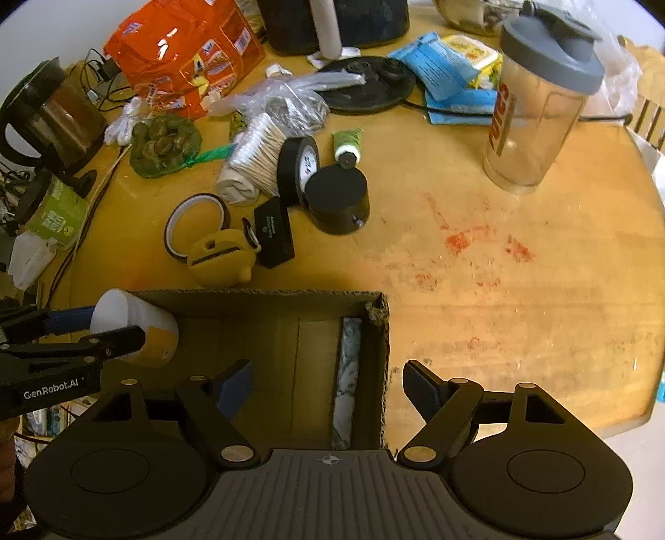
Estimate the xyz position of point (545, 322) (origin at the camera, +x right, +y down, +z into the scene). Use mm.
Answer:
(196, 29, 231)

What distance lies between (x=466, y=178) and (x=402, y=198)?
0.255 feet

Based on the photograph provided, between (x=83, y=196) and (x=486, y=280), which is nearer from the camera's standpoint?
(x=486, y=280)

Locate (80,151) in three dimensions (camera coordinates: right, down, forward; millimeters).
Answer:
(-524, -294, 452)

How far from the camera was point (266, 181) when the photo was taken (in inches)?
11.40

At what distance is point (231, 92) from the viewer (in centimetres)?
42.5

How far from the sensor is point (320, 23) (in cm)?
31.5

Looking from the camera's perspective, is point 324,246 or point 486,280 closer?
point 486,280

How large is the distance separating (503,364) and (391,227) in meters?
0.163

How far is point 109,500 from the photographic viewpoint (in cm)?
3.5

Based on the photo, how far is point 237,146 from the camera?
27.7 centimetres

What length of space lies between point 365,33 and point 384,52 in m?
0.047

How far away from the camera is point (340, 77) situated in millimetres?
315

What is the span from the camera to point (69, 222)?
1.170ft

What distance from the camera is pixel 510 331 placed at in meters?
0.236

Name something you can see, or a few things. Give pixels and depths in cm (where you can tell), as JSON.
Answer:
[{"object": "worktop", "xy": [520, 299], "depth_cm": 24.3}, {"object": "marbled slab", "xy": [349, 374], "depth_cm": 23.8}, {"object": "cardboard box", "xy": [376, 353]}, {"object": "white-and-yellow cup", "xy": [156, 330], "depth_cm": 22.2}]

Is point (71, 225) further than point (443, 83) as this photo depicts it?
Yes

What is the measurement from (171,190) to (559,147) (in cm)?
45.3
